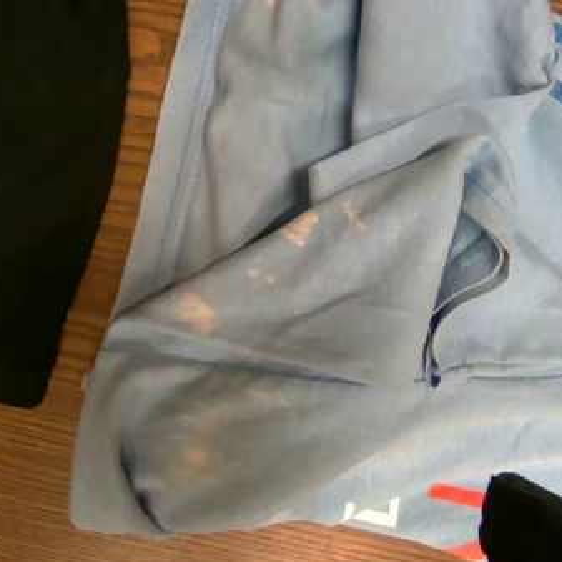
Left or right of the claw is the cloth at (436, 300)? -> right
What is the distance between the camera and the cloth at (436, 300)? -> approx. 21.9 centimeters
